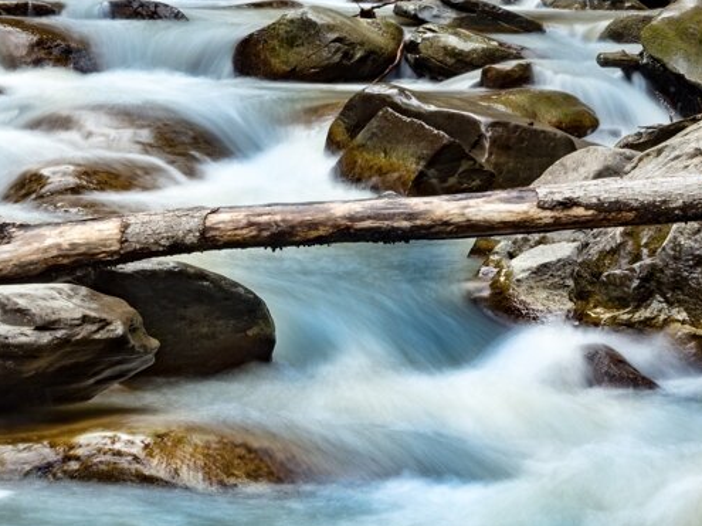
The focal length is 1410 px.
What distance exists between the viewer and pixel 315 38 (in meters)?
12.6

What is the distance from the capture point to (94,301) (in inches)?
238

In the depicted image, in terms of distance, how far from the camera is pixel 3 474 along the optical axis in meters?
5.55

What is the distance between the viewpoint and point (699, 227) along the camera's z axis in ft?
23.8

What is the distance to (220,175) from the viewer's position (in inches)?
419

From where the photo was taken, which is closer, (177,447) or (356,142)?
(177,447)

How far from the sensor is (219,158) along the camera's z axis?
430 inches

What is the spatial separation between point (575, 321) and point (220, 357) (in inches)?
79.4

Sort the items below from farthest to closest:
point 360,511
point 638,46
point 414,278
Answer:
point 638,46, point 414,278, point 360,511

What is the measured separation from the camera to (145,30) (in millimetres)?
13530

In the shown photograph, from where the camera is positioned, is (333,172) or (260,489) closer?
(260,489)

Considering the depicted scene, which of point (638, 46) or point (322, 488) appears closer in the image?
point (322, 488)

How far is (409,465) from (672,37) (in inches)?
265

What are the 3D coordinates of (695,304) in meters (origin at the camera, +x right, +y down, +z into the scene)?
(1.78, 0.21, 7.35)

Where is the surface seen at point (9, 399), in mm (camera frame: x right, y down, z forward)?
(-1481, 590, 6023)

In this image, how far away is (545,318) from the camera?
7760 millimetres

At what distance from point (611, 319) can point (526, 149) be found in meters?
2.30

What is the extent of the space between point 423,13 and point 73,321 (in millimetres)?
9339

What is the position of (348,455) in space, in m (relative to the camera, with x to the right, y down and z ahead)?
(-0.01, 0.84, 6.12)

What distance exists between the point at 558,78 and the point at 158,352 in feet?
22.4

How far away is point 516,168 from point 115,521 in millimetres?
4985

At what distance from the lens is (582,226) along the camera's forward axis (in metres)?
6.30

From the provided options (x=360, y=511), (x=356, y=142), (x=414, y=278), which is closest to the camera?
(x=360, y=511)
